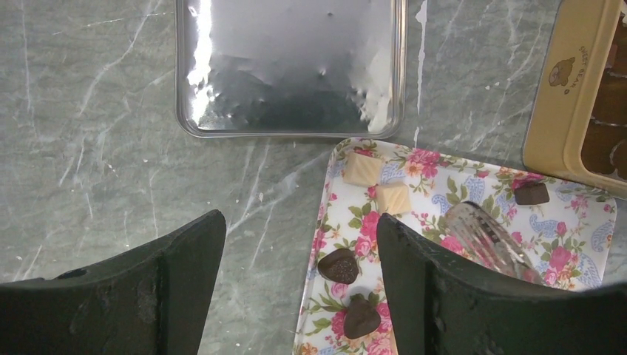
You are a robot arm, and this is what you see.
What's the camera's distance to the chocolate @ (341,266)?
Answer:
It's roughly 26.8 cm from the lens.
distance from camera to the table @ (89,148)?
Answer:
It's 24.6 cm away.
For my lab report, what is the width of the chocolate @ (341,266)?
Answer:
The chocolate @ (341,266): about 3.2 cm.
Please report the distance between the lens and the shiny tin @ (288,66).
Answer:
Somewhere near 26.4 cm.
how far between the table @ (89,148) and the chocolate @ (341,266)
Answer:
Around 22.2 cm.
